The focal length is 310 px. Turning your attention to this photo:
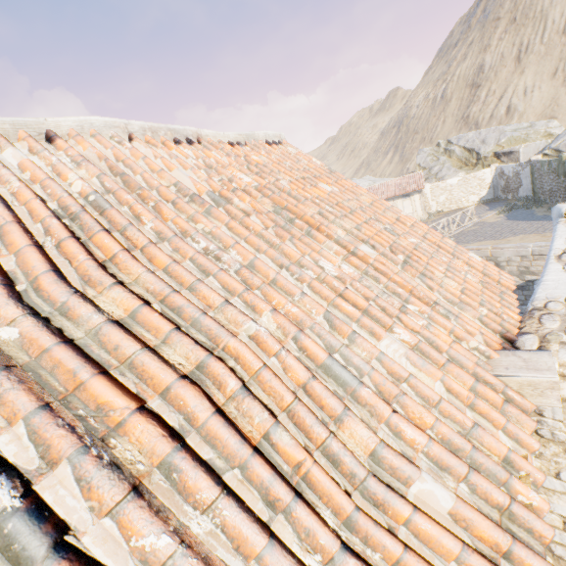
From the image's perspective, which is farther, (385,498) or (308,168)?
(308,168)

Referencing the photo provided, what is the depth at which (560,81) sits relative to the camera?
144ft

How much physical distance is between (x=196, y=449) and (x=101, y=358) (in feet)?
1.89

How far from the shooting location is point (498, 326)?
302 cm

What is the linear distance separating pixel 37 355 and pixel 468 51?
296 ft

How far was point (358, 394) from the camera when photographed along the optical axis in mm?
1727

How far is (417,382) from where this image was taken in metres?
2.01

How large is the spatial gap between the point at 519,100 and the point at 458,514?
63797 mm

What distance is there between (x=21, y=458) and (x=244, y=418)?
79 centimetres

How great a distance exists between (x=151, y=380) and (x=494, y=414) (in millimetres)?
2070

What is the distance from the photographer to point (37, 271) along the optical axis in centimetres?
153

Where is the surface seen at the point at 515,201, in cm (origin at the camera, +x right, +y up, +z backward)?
(1948, 686, -2639)

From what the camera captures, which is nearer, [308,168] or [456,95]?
[308,168]

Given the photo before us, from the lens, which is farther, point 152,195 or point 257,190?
point 257,190

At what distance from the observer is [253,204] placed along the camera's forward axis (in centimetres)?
310

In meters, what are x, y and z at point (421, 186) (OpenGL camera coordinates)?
(12.79, 8.91, -29.01)

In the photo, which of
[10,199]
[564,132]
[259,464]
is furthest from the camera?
[564,132]

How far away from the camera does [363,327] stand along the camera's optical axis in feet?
7.37

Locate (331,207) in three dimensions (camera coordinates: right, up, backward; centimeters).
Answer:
(60, 94, -390)

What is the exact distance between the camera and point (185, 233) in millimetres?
2318

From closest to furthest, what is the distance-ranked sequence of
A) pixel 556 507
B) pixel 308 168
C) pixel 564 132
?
1. pixel 556 507
2. pixel 308 168
3. pixel 564 132

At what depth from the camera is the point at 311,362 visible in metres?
1.82

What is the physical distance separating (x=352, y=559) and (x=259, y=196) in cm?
291
